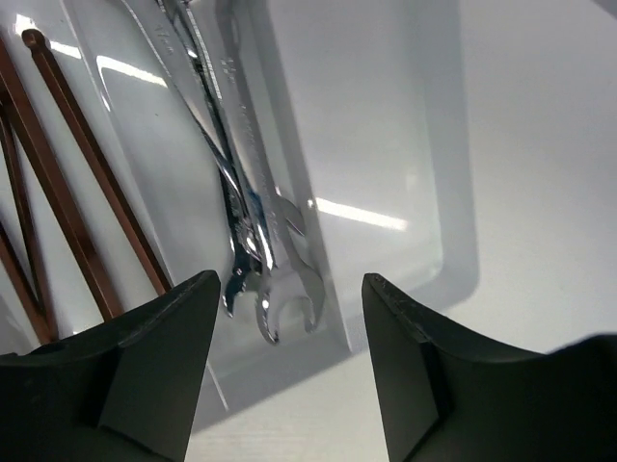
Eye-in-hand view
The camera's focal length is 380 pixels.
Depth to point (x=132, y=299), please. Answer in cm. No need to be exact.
20
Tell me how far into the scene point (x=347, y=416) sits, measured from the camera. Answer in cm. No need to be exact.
29
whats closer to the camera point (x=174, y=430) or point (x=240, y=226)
point (x=174, y=430)
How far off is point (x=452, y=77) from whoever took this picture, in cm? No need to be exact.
25
